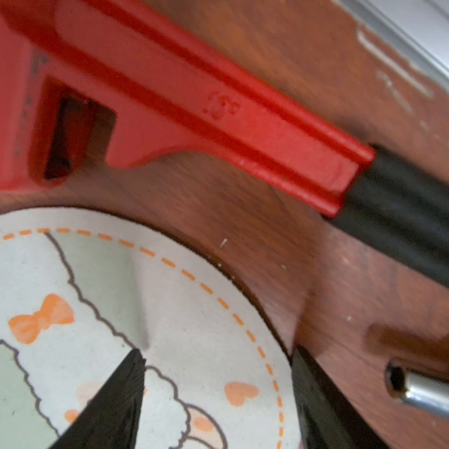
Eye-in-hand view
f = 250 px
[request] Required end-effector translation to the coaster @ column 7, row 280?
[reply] 8.6 cm to the left; 2.3 cm up; 1.7 cm forward
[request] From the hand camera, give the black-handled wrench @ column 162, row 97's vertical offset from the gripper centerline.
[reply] 8.5 cm up
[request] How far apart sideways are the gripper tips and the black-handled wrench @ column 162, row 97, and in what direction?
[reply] 1.5 cm to the left
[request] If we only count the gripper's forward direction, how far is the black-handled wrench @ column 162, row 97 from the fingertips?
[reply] Approximately 0.7 cm
